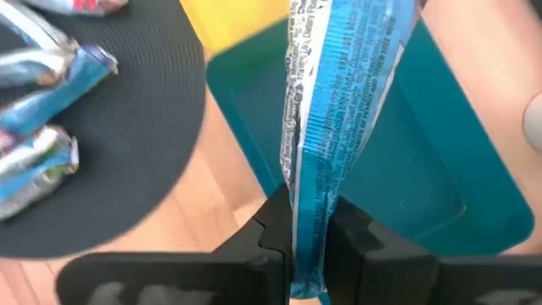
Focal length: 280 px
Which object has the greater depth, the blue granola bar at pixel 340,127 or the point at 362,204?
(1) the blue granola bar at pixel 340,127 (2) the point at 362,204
(2) the point at 362,204
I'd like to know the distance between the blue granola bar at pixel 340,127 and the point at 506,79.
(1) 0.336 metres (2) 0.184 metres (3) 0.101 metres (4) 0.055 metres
(1) 0.336 metres
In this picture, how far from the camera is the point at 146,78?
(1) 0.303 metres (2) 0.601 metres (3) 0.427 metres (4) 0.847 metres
(1) 0.303 metres
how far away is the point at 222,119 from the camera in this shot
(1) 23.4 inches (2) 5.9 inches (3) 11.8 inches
(3) 11.8 inches
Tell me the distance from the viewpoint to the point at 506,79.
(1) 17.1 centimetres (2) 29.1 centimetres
(2) 29.1 centimetres
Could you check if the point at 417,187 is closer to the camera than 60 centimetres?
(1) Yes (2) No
(1) Yes
